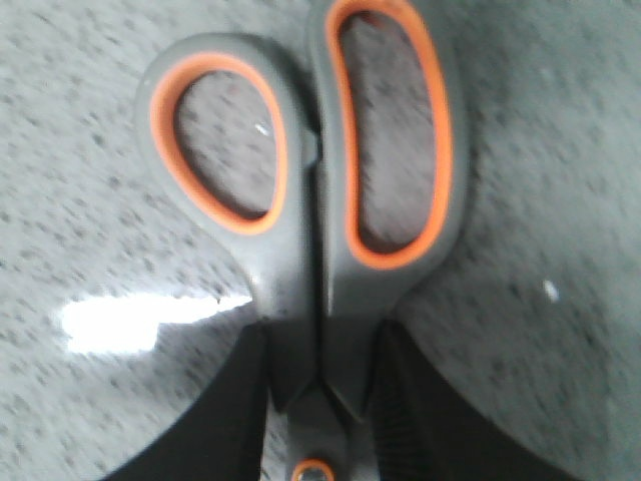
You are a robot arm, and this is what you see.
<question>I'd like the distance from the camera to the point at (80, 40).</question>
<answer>4.9in</answer>
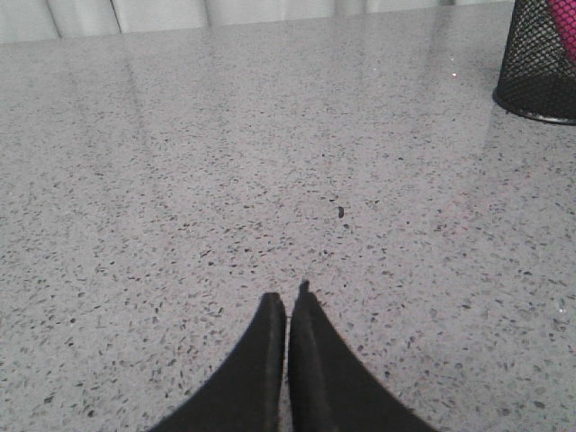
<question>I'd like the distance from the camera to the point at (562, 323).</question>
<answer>6.3in</answer>
